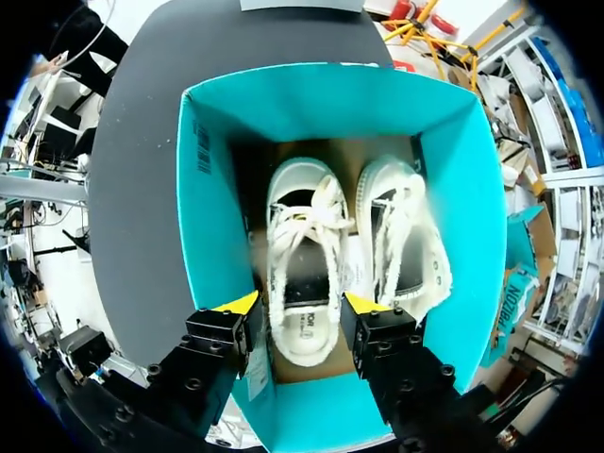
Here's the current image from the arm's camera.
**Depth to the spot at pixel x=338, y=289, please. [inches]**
Roughly 6.5 in from the viewpoint.

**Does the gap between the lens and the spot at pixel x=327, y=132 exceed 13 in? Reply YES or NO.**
NO

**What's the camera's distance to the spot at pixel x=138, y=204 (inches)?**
Looks like 9.8 in.

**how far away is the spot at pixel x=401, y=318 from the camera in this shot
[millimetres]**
It's 74 mm away.

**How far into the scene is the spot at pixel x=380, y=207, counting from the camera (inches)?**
Roughly 8.4 in from the viewpoint.

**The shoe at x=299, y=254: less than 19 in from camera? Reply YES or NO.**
YES

